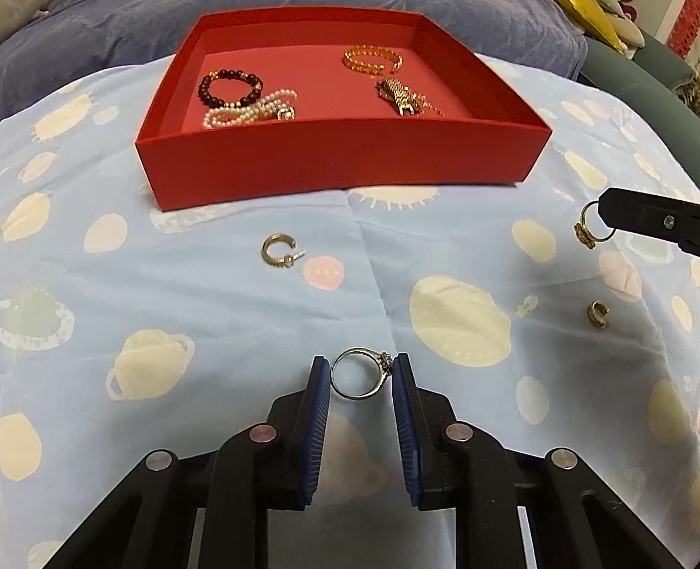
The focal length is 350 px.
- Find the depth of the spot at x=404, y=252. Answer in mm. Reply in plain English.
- The camera sees the spot at x=404, y=252 at a depth of 176 millimetres.
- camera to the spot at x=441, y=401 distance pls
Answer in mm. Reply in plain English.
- Relative to the camera, the spot at x=441, y=401 sits at a depth of 92 millimetres.
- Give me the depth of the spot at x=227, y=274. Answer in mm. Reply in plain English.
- Seen from the camera, the spot at x=227, y=274 lies at a depth of 157 millimetres.
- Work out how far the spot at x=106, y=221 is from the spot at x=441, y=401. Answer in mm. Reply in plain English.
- The Euclidean distance from the spot at x=106, y=221 to the spot at x=441, y=401 measures 194 millimetres.
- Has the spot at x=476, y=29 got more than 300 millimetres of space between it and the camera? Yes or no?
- Yes
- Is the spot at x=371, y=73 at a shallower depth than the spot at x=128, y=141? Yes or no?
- No
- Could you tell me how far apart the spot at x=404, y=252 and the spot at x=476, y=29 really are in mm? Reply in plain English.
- As the crow flies, the spot at x=404, y=252 to the spot at x=476, y=29 is 895 millimetres.
